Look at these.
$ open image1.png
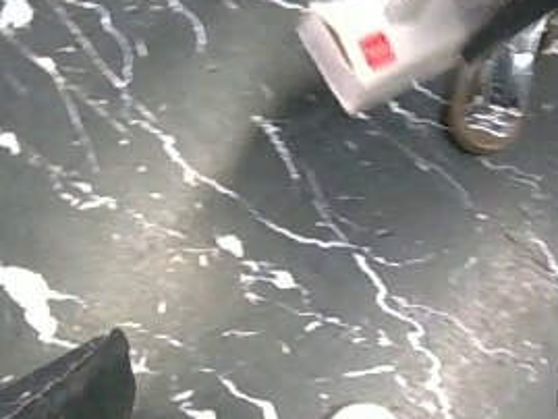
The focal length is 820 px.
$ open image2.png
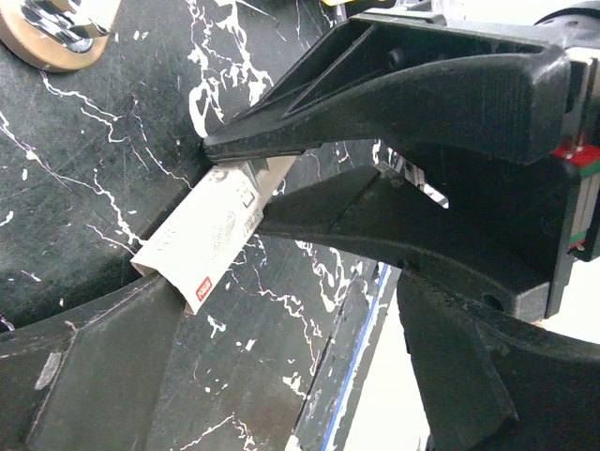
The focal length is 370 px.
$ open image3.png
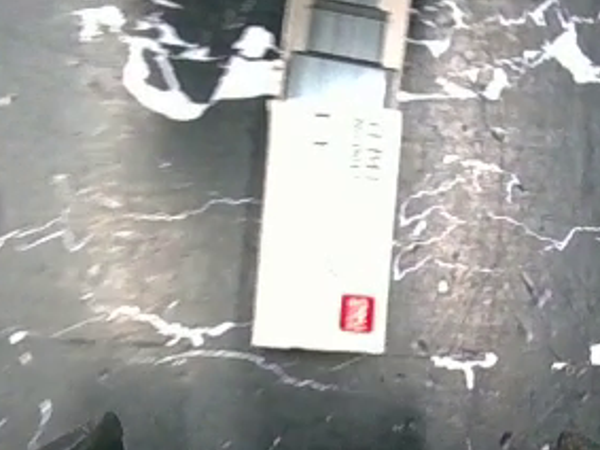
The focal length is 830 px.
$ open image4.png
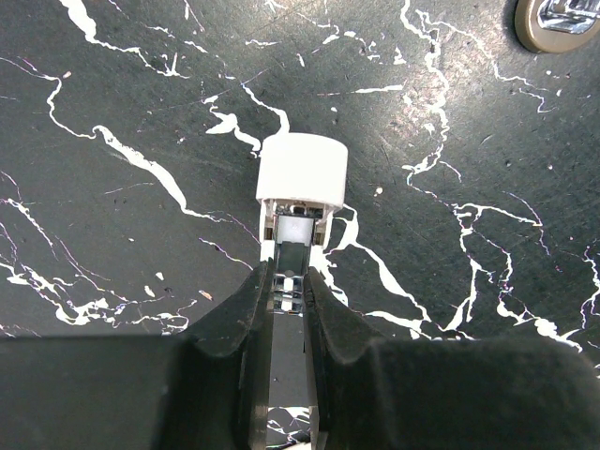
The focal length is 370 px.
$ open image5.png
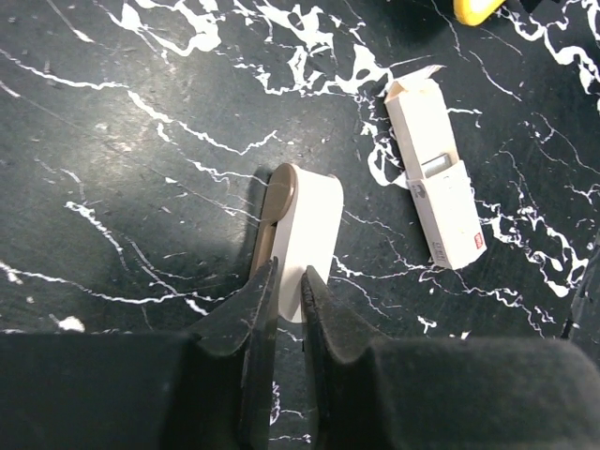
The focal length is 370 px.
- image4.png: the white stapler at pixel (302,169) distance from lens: 9.2 centimeters
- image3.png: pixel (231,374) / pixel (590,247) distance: 9.4 centimeters
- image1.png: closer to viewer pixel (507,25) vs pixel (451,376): pixel (507,25)
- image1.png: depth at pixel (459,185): 30.6 centimeters
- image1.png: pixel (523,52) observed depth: 30.7 centimeters
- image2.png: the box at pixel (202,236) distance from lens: 13.8 centimeters
